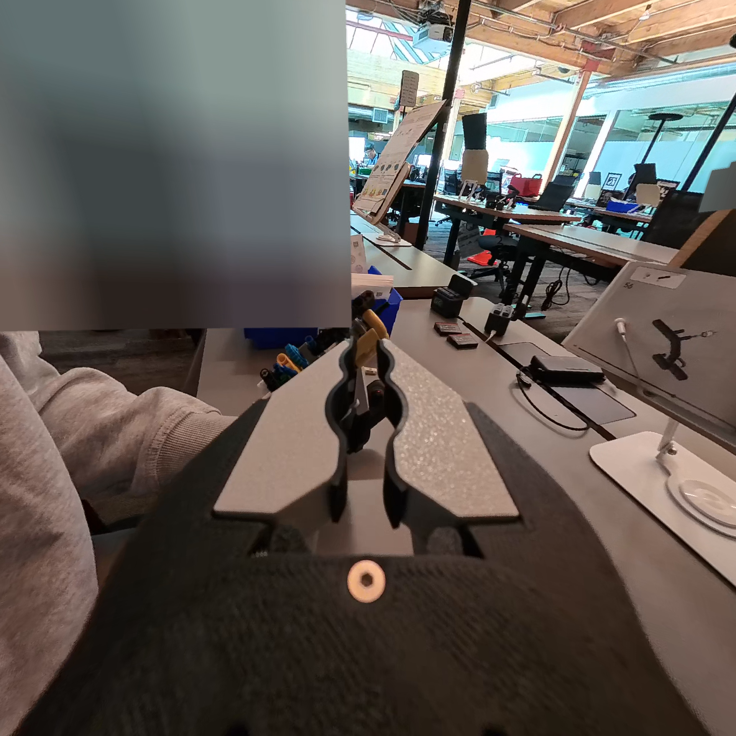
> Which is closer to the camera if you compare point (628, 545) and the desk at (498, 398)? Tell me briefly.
Point (628, 545) is closer to the camera.
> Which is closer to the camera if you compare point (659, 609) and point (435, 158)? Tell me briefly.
Point (659, 609) is closer to the camera.
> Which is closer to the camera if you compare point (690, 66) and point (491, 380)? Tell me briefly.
Point (491, 380) is closer to the camera.
